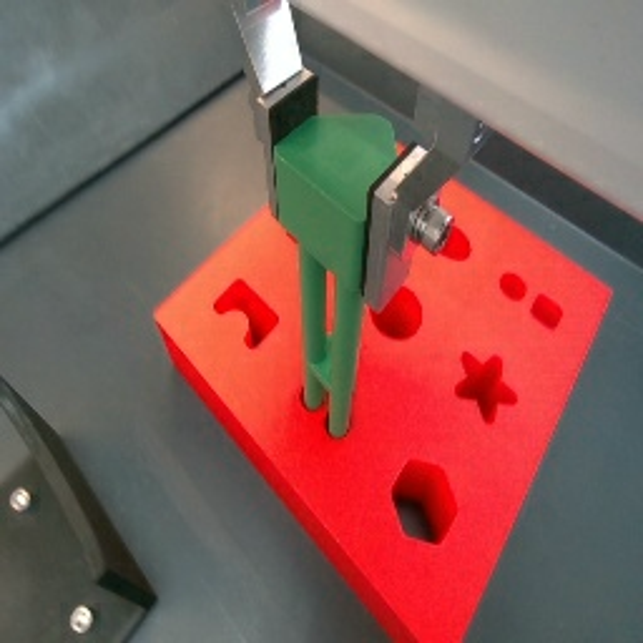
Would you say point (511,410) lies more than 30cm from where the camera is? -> No
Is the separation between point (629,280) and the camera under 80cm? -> Yes
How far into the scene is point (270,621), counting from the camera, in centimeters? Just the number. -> 22.4
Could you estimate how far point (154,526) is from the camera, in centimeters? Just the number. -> 24.6
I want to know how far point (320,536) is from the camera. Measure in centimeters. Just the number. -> 22.1
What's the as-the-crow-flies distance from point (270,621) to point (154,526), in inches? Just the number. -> 3.3
